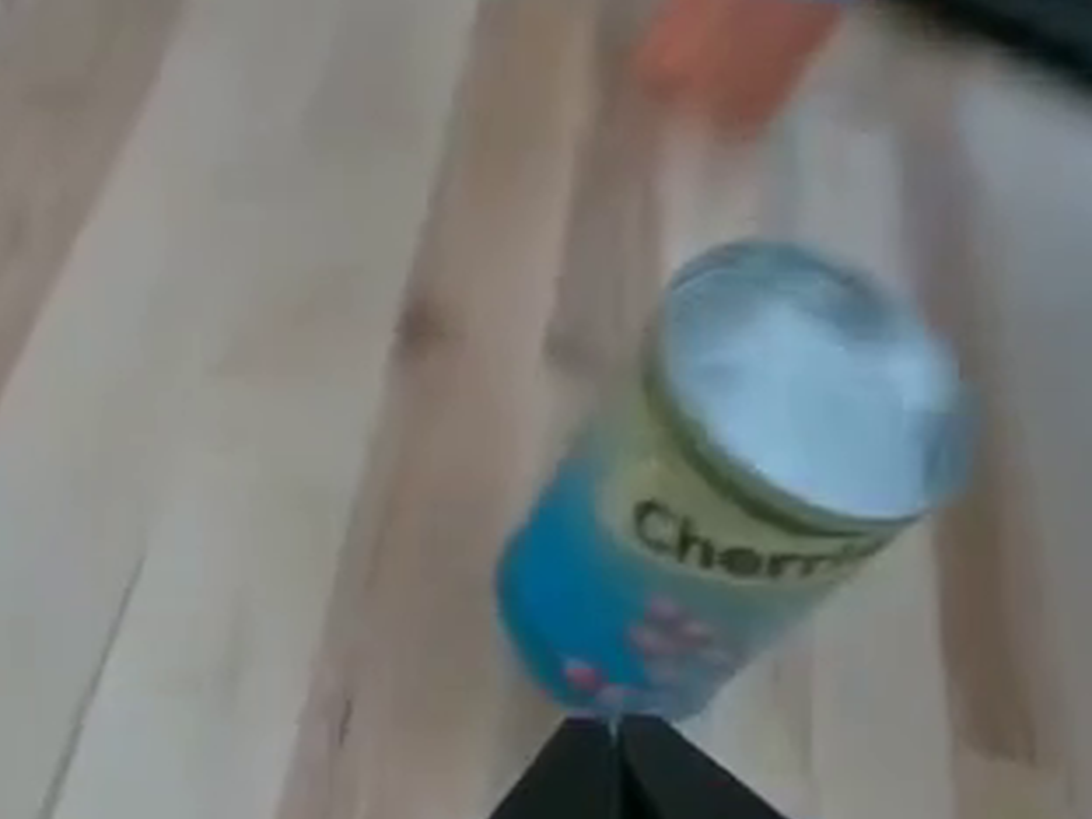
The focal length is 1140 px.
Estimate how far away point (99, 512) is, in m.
0.265
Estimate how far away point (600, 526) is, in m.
0.236
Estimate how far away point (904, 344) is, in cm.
22.2
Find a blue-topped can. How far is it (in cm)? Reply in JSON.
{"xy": [768, 453], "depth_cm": 20.4}
